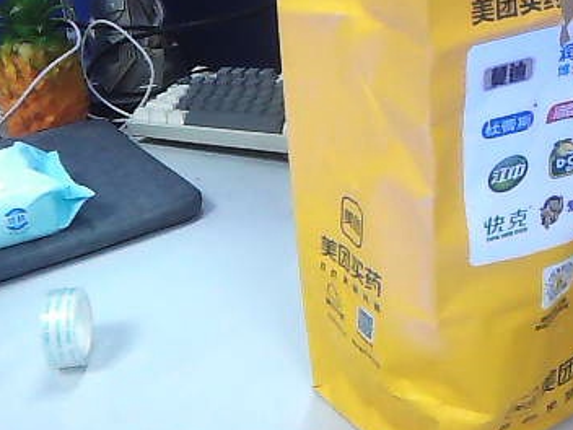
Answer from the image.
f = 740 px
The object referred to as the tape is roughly 1.8 inches long.
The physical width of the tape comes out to 1.2 inches.
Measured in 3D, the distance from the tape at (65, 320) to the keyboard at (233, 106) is 14.9 inches.
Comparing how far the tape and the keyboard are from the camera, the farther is the keyboard.
